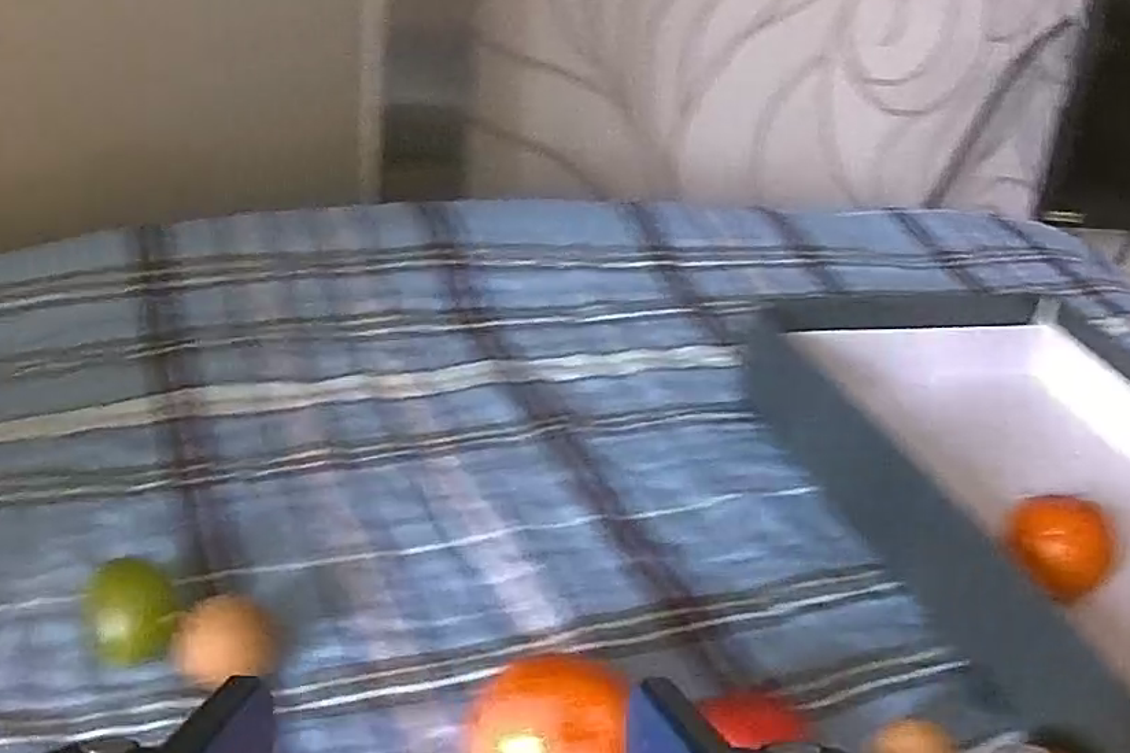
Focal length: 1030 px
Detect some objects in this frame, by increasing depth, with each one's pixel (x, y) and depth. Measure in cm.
red fruit: [746, 719], 22.1 cm
brown egg: [221, 638], 24.8 cm
green lime: [130, 606], 25.4 cm
orange fruit: [1066, 543], 27.6 cm

